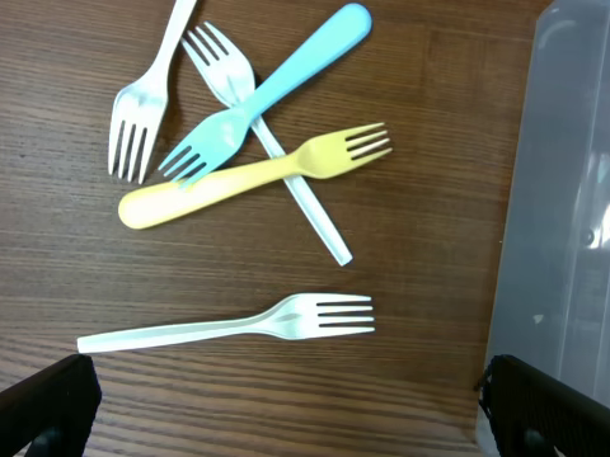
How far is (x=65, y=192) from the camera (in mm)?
231

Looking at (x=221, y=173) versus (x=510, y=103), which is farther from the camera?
(x=510, y=103)

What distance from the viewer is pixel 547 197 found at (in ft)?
0.873

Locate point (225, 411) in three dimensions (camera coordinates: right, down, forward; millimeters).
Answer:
(-46, 107, 237)

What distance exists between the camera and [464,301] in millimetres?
257

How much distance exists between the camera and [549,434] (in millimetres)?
75

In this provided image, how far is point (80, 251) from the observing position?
23.1 cm

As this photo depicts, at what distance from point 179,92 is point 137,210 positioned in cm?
7.4

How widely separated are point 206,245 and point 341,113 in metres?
0.114

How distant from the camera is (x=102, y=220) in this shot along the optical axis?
233 mm

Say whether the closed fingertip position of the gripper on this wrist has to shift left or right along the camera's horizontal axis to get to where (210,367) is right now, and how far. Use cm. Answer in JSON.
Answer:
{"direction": "left", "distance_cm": 5.2}

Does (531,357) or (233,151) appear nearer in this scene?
(233,151)

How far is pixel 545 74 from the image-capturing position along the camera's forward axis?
10.61 inches

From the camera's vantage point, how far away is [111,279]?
23.2 cm

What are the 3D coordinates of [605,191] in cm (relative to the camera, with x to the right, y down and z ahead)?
(19.5, -2.4, 27.0)

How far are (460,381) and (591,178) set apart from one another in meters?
0.156

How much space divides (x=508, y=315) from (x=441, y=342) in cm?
4.7

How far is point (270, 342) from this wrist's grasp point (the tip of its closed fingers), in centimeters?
15.1

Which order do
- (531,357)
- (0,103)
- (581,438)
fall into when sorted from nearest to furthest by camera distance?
(581,438) < (0,103) < (531,357)

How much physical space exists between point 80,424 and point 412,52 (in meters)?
0.258

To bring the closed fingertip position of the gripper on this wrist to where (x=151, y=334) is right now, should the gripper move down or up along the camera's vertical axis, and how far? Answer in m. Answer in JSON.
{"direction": "down", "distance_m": 0.027}

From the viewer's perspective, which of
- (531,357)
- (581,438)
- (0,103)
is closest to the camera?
(581,438)

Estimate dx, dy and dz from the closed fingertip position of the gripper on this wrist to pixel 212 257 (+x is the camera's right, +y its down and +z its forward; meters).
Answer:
(-0.051, -0.017, 0.145)

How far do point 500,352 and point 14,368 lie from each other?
0.286 m

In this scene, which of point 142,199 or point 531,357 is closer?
point 142,199

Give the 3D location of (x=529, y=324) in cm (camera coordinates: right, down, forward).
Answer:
(14.1, 6.0, 26.1)

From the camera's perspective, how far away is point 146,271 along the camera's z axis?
235mm
